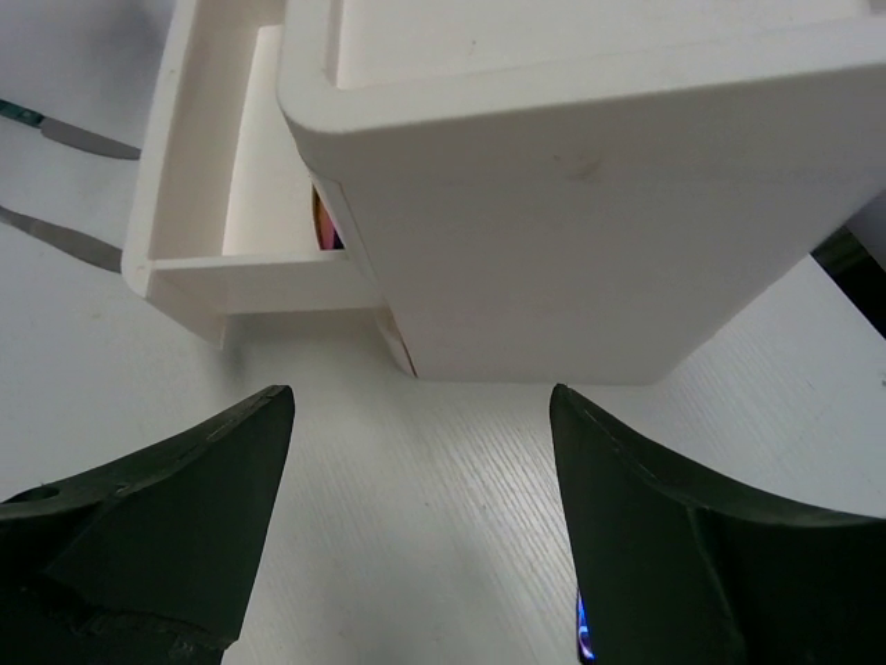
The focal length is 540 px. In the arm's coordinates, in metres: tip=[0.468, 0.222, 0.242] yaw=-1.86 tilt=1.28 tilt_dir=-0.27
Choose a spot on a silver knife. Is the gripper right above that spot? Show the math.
Silver knife: at (69, 241)
Going straight down, the gripper lands at: (447, 494)
Error right in the image ~ -0.311 m
Error up in the image ~ 0.197 m
Image right, in the arm's axes = (cos(yaw), sin(yaw)) = (cos(-1.86), sin(-1.86)) = (-0.285, -0.958)
Image up, in the arm's axes = (-sin(yaw), cos(yaw)) = (0.958, -0.285)
Move = error right * image right + error up * image up = -0.311 * (-0.285, -0.958) + 0.197 * (0.958, -0.285) = (0.277, 0.242) m
Goal = tip + move = (0.468, 0.222) + (0.277, 0.242) = (0.745, 0.464) m
Length of the move = sqrt(0.277**2 + 0.242**2) = 0.368 m
Lined up (within 0.02 m)? 0.368 >= 0.02, so no
